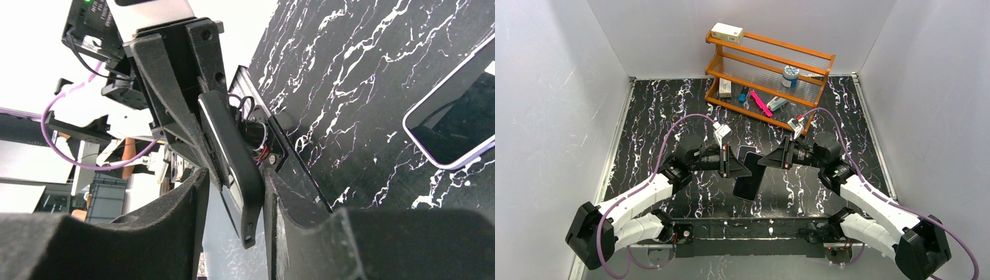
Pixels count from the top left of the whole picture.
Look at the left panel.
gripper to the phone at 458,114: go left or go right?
right
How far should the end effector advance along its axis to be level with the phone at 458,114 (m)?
0.086 m
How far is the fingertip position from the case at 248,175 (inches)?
0.5 in
